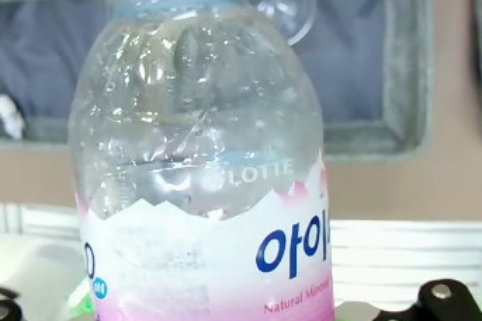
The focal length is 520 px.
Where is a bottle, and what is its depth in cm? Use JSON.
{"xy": [196, 122], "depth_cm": 10.0}
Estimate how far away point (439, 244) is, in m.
0.721
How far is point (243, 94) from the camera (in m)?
0.104
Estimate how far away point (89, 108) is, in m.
0.110
